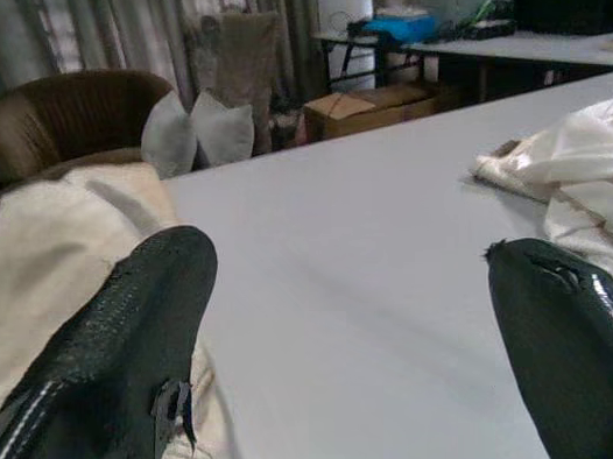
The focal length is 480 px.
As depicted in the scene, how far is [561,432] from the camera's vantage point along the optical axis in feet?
0.25

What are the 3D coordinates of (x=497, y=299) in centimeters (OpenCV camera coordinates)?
(3.9, 1.5, 9.8)

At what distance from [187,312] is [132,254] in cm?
1.4

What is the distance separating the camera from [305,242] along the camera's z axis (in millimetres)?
453

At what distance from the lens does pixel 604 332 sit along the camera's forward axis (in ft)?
0.22

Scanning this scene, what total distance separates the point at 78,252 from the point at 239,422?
0.16m

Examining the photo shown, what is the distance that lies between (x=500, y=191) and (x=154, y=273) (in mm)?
491

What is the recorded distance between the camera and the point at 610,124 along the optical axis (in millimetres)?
423

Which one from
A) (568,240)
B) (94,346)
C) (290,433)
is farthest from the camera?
(568,240)

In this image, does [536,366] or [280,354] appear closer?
[536,366]

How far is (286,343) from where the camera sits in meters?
0.33

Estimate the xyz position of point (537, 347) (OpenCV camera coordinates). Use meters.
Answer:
(0.040, 0.020, 0.081)

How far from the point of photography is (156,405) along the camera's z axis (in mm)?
73

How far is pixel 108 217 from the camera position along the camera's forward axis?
36.5 cm

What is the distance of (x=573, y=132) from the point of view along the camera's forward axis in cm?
44.6

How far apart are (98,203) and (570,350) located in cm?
37.0

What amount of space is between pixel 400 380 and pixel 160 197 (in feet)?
1.14

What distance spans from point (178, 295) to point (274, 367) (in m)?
0.24

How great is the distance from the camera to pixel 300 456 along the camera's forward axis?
0.814ft

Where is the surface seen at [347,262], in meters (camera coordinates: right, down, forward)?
(0.036, 0.029, 0.412)

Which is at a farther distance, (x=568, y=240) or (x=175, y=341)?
(x=568, y=240)

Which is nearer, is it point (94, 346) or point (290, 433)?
point (94, 346)

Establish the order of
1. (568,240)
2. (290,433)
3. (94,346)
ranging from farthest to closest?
1. (568,240)
2. (290,433)
3. (94,346)
